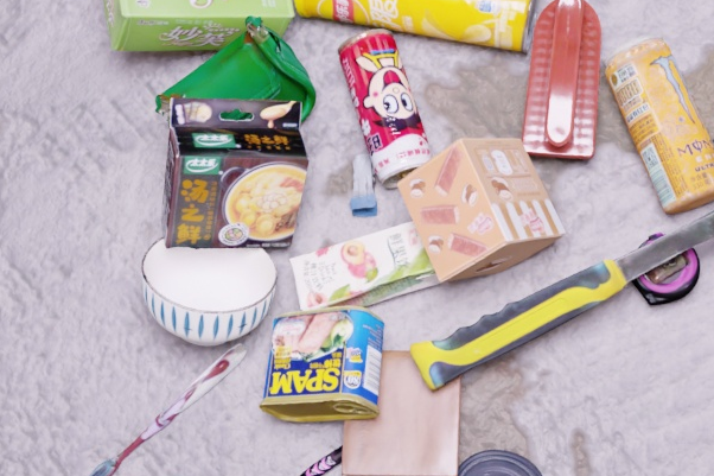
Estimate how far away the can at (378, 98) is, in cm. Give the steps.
Edges: (362, 32), (405, 174)
Actual span ≈ 13.2 cm
Apparent span = √((405 - 362)² + (174 - 32)²) = 148 px
Focal length ≈ 1090 px
Depth = focal length · actual span / apparent span = 1090 · 13.2 / 148 = 97.2 cm
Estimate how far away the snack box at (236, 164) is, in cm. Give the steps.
Edges: (236, 98), (236, 248)
Actual span ≈ 12.7 cm
Apparent span = 248 - 98 = 150 px
Depth = focal length · actual span / apparent span = 1090 · 12.7 / 150 = 92.3 cm
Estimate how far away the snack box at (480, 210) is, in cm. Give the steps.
Edges: (456, 140), (517, 263)
Actual span ≈ 11.5 cm
Apparent span = √((517 - 456)² + (263 - 140)²) = 137 px
Depth = focal length · actual span / apparent span = 1090 · 11.5 / 137 = 91.5 cm
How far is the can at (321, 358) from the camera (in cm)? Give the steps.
Edges: (266, 366), (381, 365)
Actual span ≈ 9.8 cm
Apparent span = √((381 - 266)² + (366 - 365)²) = 115 px
Depth = focal length · actual span / apparent span = 1090 · 9.8 / 115 = 92.9 cm
